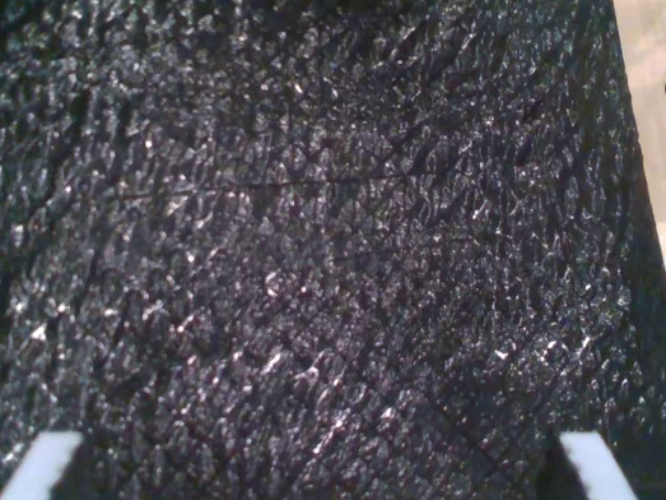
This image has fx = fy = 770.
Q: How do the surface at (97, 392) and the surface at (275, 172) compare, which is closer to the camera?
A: surface at (97, 392)
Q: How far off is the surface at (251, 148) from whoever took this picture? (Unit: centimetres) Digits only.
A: 24.9
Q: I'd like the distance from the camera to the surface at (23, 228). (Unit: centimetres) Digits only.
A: 22.1
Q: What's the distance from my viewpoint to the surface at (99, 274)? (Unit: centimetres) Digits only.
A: 22.3
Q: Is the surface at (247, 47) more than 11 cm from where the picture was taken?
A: yes
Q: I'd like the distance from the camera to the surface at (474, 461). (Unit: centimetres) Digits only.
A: 23.6
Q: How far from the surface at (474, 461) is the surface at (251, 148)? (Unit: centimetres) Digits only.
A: 11.9
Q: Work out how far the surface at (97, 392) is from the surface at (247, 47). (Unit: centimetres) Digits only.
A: 12.2
